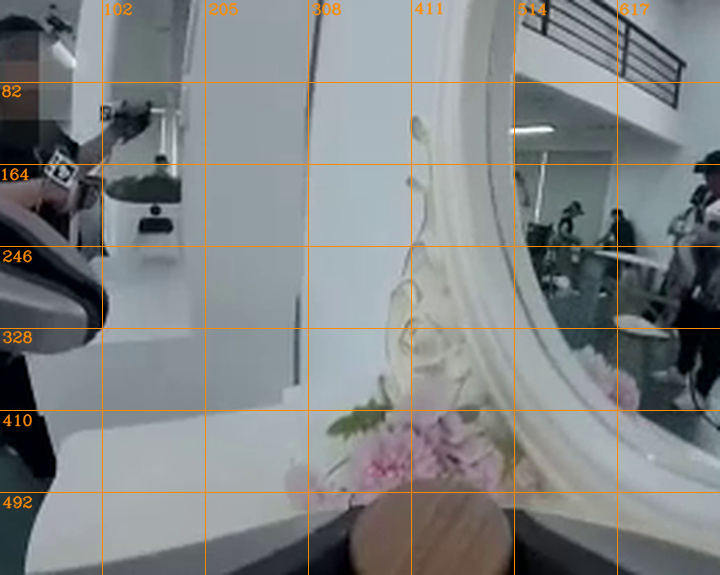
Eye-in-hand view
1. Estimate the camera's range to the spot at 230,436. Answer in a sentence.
From the viewpoint of this photo, the spot at 230,436 is 22.4 inches away.
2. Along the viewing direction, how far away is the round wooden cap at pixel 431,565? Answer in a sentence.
The photo places the round wooden cap at pixel 431,565 at a depth of 3.0 inches.
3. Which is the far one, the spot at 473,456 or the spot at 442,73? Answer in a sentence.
Of the two, the spot at 473,456 and the spot at 442,73, the farther is the spot at 442,73.
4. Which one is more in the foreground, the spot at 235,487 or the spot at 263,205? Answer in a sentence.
The spot at 235,487 and the spot at 263,205 differ in depth, and the closer of them is the spot at 235,487.
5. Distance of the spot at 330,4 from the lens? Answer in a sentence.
Relative to the camera, the spot at 330,4 sits at a depth of 31.1 inches.
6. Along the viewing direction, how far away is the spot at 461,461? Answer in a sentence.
The camera is separated from the spot at 461,461 by 10.9 inches.
